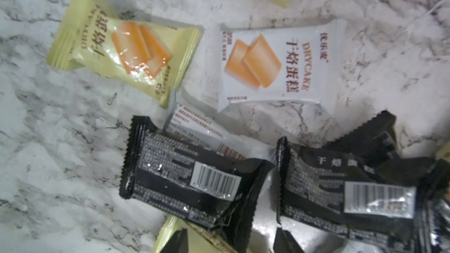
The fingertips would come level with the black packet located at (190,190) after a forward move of 2.3 centimetres.
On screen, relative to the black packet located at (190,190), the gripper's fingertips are lower.
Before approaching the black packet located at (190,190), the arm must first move 2.2 centimetres left and 0.8 centimetres up.
